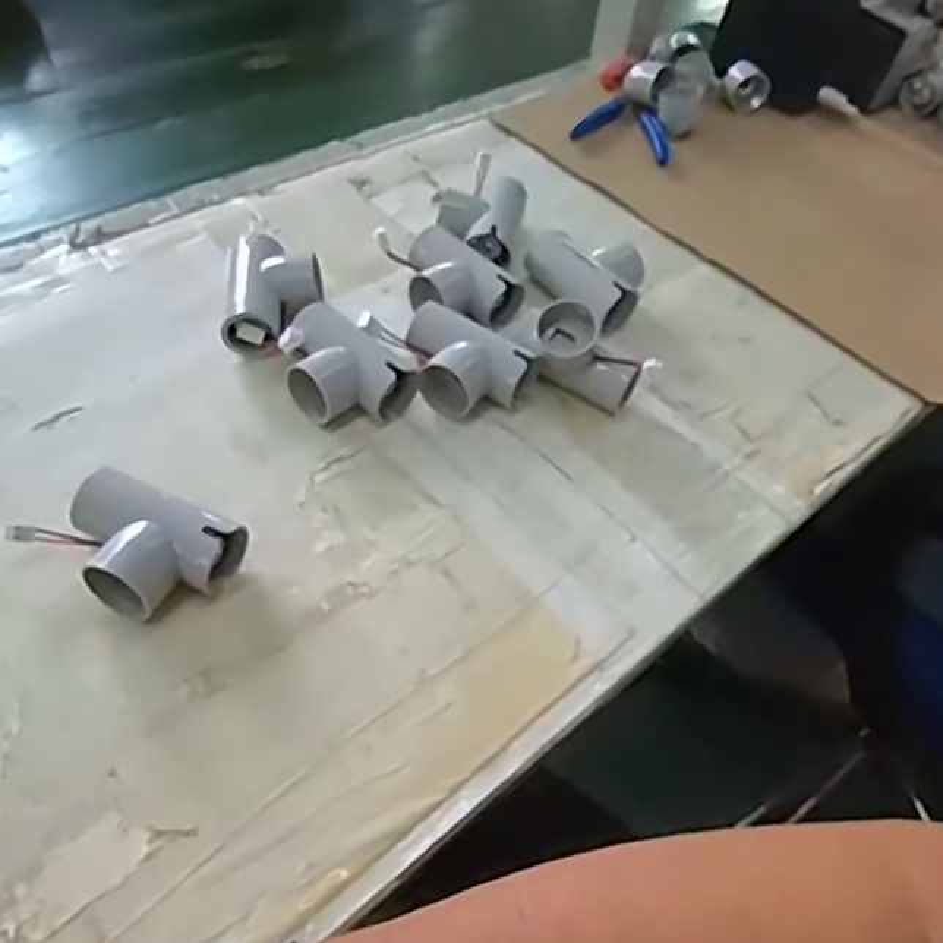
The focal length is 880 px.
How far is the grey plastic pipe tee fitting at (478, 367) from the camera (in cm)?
50.5
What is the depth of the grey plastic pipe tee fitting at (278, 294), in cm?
51.6
